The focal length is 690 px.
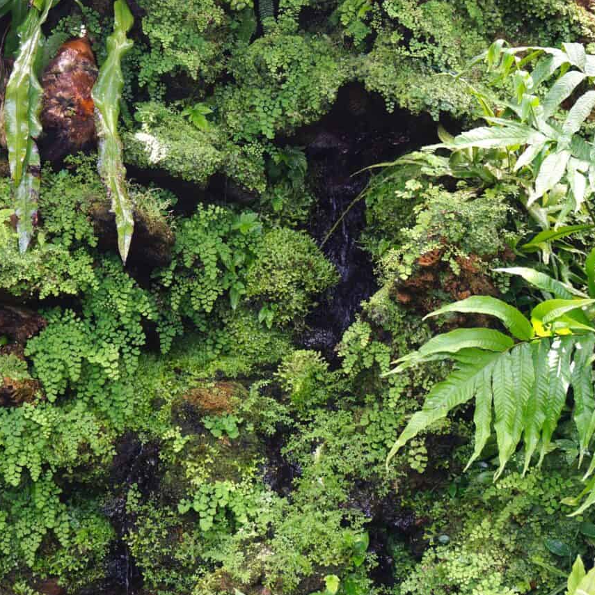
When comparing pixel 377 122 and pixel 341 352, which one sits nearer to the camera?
pixel 341 352

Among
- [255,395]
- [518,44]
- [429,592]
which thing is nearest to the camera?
[429,592]

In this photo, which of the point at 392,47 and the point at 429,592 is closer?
the point at 429,592

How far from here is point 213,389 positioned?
15.4ft

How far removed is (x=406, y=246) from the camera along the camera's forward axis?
13.6 feet

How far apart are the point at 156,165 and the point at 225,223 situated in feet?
2.18

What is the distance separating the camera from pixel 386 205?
200 inches

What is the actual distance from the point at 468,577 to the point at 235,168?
3062 millimetres

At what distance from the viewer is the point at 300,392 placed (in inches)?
187

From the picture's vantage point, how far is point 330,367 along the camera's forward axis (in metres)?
5.10

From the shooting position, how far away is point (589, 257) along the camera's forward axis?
133 inches

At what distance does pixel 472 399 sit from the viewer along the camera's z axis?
419 cm

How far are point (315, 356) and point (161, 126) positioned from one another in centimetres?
194

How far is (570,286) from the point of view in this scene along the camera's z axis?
3.75 metres

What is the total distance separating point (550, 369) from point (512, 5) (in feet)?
11.7

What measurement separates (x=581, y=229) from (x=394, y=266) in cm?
105

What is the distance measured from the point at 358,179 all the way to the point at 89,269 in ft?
7.64

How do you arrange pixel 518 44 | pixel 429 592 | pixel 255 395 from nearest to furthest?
1. pixel 429 592
2. pixel 255 395
3. pixel 518 44

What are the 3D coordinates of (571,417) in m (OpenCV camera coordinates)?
(1.53, 0.67, 3.90)

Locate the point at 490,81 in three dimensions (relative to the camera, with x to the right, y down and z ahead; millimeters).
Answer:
(1317, -1475, 4702)

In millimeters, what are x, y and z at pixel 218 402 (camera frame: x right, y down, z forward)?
(-533, 706, 4625)

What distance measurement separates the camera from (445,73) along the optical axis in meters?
4.98
